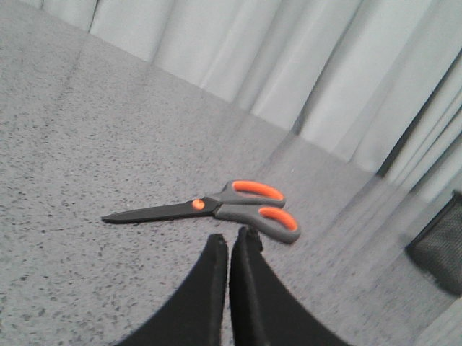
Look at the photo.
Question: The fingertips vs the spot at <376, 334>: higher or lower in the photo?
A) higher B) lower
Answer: A

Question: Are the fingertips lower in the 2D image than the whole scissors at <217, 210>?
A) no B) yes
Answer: B

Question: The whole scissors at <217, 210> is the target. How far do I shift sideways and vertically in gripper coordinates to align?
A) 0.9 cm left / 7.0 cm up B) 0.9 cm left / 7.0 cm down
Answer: B

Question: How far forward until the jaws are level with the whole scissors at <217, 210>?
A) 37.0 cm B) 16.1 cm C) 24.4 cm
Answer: B

